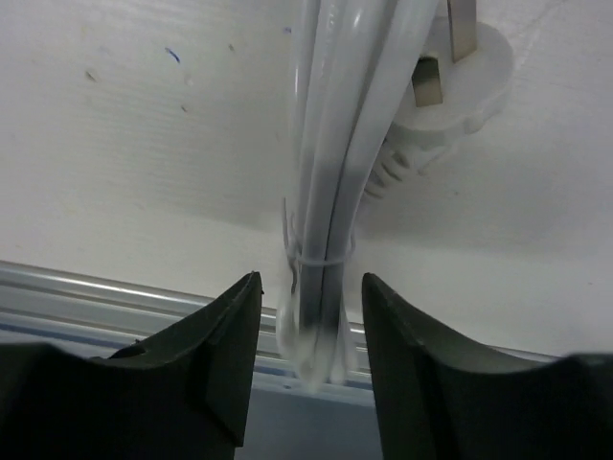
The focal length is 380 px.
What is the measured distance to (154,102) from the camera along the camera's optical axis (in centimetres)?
13.1

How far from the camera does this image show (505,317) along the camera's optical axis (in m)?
0.20

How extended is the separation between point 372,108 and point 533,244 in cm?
10.8

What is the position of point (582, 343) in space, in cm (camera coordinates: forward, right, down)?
(21.0, 15.2, 6.1)

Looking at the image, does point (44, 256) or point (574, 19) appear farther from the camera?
point (44, 256)

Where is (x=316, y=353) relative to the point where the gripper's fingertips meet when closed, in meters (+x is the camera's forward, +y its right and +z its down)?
(0.011, 0.002, 0.032)

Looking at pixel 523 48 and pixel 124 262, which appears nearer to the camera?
pixel 523 48

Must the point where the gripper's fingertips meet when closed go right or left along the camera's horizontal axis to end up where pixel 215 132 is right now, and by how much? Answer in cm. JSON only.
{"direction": "left", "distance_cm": 3.5}

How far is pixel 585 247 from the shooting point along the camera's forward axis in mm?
161

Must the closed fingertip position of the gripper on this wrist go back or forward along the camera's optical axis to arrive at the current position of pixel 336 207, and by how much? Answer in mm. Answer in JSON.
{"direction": "back", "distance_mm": 30}

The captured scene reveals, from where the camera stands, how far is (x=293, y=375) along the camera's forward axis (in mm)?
250

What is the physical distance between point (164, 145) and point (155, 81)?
24 mm

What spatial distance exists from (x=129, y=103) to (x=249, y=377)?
4.06 inches

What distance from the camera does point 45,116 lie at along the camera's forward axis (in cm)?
13.8

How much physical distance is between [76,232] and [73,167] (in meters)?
0.04

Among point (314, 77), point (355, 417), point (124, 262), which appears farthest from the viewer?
point (355, 417)

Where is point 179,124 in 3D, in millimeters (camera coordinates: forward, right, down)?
(136, -49, -41)

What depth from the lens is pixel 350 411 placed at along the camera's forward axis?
290 mm

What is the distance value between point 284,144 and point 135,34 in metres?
0.06

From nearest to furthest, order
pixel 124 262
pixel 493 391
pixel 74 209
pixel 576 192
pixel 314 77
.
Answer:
pixel 493 391, pixel 314 77, pixel 576 192, pixel 74 209, pixel 124 262

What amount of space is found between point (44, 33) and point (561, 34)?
0.513 feet

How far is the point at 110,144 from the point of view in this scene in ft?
0.47

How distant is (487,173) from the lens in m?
0.14

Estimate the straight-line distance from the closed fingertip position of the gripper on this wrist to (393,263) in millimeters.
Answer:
48

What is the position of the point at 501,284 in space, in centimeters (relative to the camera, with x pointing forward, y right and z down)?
(18.1, 9.1, 2.3)

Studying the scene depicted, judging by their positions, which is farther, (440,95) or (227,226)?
(227,226)

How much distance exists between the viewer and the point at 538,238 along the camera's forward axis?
0.16 m
